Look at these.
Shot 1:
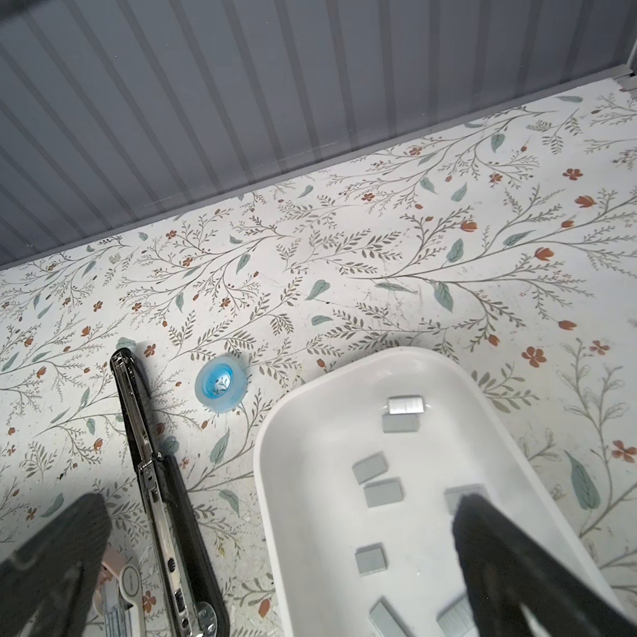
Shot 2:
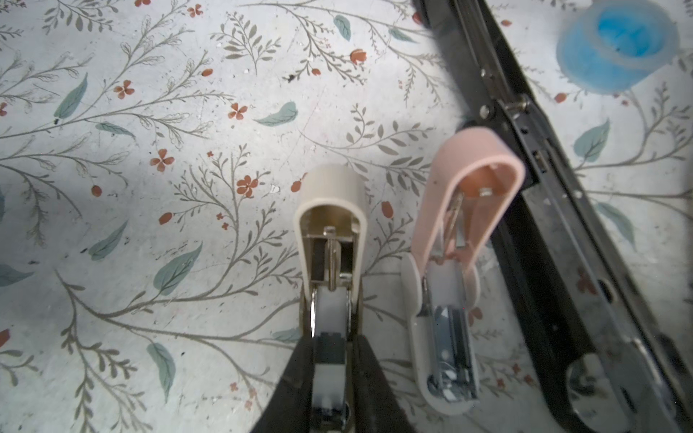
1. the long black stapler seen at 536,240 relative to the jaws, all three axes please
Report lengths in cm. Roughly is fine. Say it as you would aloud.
nine centimetres right / three centimetres up / three centimetres forward
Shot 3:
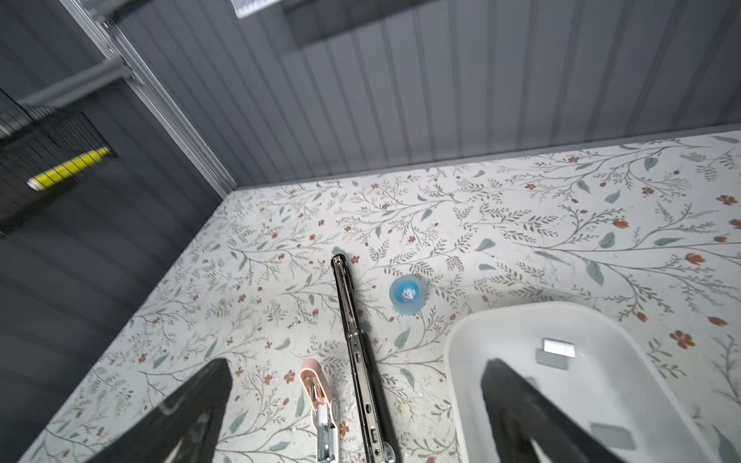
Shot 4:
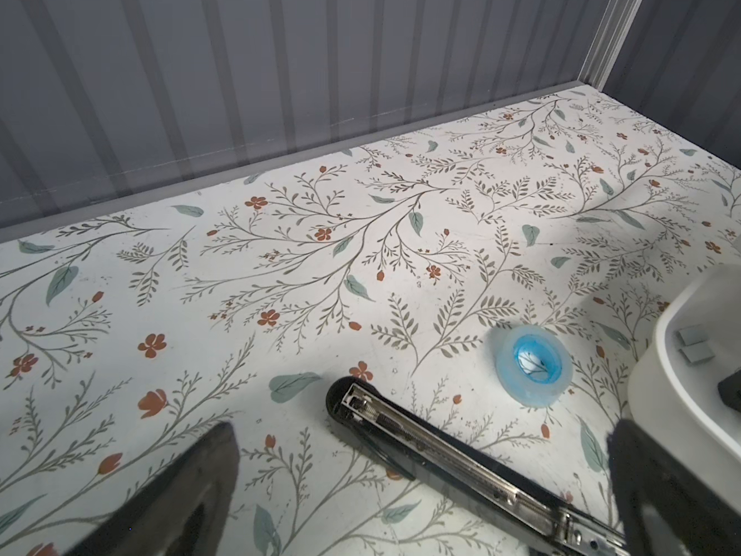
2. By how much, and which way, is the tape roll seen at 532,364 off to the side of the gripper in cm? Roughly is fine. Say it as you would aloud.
eight centimetres right
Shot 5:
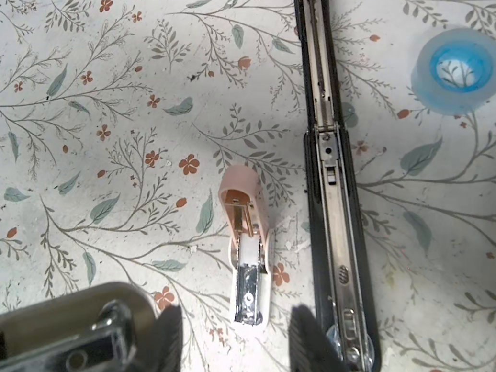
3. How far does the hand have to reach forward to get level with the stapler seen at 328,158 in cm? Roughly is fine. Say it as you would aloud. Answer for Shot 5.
twelve centimetres
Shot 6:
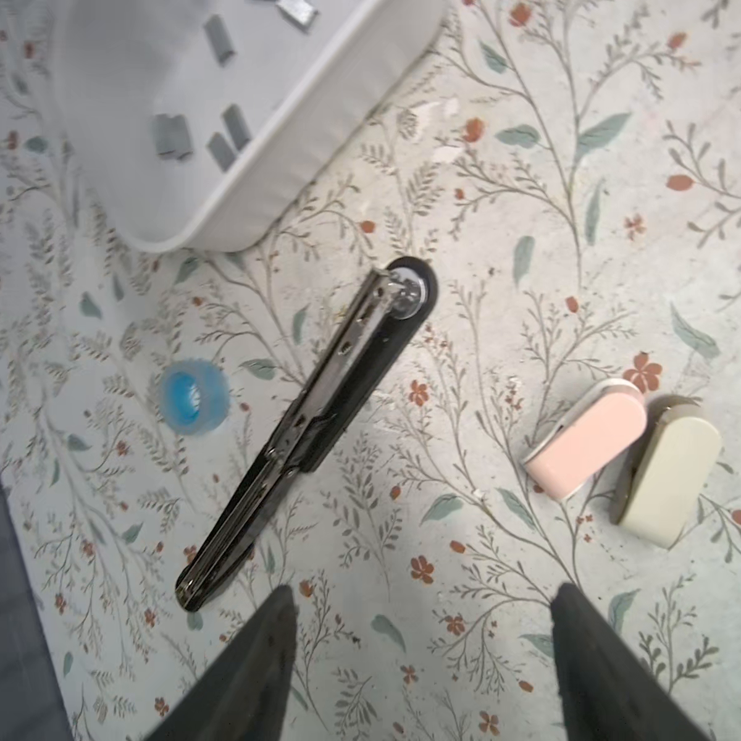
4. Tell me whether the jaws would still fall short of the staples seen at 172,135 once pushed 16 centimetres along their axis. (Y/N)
Y
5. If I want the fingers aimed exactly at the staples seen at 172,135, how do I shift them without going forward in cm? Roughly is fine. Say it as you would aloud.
eighteen centimetres left / ten centimetres up
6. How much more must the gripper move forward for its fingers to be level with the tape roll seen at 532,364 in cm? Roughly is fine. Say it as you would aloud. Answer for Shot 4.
fourteen centimetres
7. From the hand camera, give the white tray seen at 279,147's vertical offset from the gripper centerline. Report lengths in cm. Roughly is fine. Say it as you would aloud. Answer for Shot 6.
nine centimetres up
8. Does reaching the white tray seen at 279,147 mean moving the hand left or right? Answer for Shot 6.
left
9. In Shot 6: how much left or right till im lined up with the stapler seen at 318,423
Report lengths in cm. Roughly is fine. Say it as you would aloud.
six centimetres left
